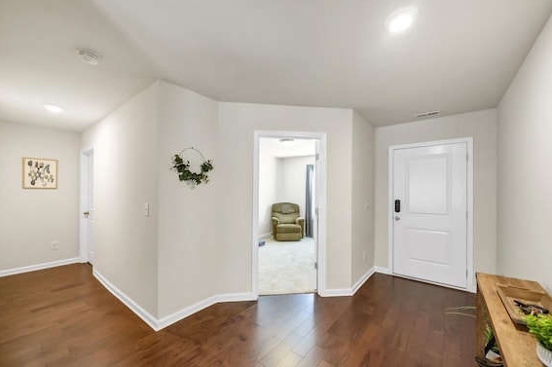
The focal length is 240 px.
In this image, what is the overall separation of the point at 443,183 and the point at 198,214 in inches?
131

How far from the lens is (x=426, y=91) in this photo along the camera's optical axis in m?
2.50

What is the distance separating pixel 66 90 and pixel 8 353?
2.49m

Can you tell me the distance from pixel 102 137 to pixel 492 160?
533 centimetres

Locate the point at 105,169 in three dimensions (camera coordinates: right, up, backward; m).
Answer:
(-2.35, 0.19, -3.27)

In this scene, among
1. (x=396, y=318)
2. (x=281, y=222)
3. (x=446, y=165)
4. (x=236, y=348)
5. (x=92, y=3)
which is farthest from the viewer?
(x=281, y=222)

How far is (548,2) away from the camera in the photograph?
131cm

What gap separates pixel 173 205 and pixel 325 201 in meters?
1.78

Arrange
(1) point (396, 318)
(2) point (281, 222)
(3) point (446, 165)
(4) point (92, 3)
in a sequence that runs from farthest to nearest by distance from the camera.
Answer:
(2) point (281, 222), (3) point (446, 165), (1) point (396, 318), (4) point (92, 3)

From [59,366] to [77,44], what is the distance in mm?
2431

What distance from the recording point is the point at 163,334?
7.12 ft

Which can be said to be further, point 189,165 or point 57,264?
point 57,264

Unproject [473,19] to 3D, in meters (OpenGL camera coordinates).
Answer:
(1.21, 1.00, -1.43)

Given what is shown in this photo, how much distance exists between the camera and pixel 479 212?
10.0 feet

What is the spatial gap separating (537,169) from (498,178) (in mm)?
1415

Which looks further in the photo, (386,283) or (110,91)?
(386,283)

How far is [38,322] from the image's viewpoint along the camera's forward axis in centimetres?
238

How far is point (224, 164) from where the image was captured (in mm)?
2825

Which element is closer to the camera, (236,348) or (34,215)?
(236,348)

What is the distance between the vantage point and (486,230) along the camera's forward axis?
301 cm

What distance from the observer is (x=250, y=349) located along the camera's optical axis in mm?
1957

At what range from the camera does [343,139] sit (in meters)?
3.05

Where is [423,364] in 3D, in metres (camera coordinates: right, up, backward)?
(1.14, -1.40, -1.80)
